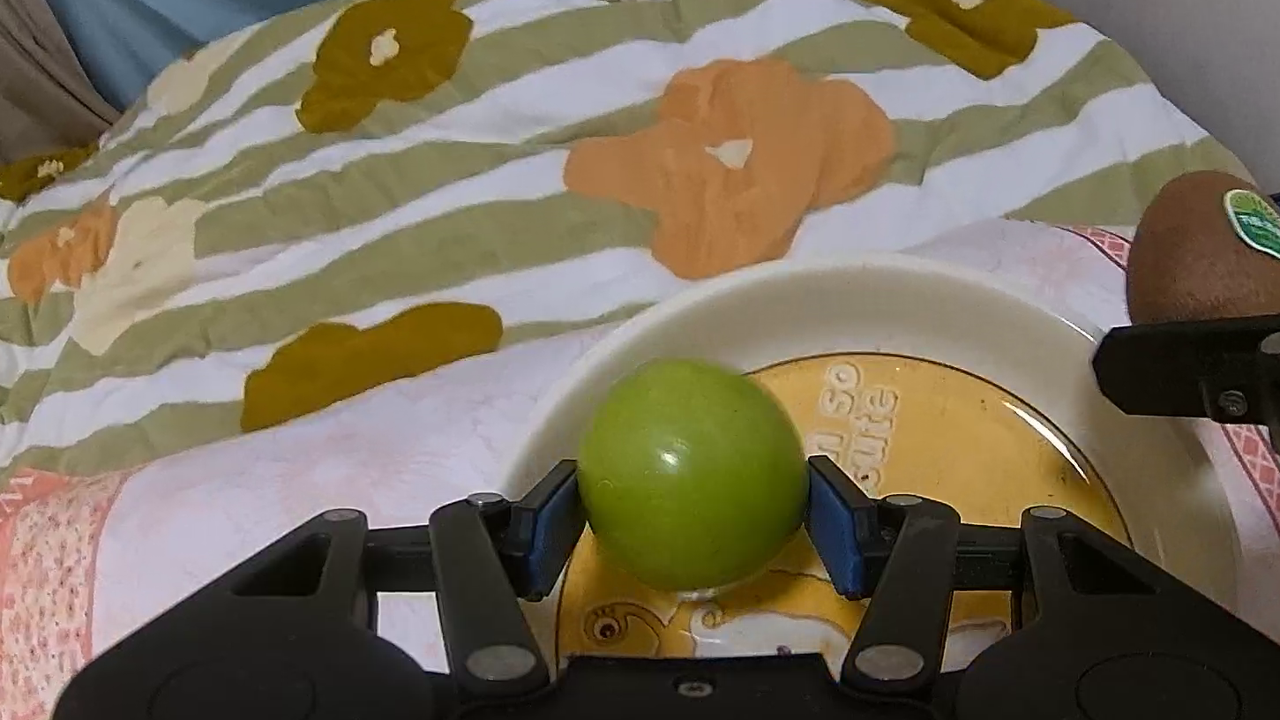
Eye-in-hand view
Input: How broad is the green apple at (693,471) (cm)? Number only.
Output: 4.9
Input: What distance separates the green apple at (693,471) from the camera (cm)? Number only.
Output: 12.6
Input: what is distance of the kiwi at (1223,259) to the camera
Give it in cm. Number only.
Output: 9.8
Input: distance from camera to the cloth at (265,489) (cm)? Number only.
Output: 20.4
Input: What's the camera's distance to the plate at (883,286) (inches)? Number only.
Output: 7.4
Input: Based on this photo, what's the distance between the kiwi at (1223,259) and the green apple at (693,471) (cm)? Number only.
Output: 11.5
